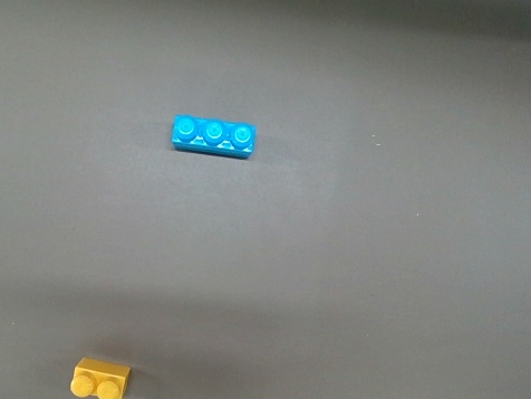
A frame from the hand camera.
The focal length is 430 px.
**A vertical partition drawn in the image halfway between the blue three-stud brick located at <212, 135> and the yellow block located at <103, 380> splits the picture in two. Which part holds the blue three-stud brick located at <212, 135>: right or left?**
right

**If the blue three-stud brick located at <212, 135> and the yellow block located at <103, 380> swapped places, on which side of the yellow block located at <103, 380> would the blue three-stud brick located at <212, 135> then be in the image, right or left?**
left

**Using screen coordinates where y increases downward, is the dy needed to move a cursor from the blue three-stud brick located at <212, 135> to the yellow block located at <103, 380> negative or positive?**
positive

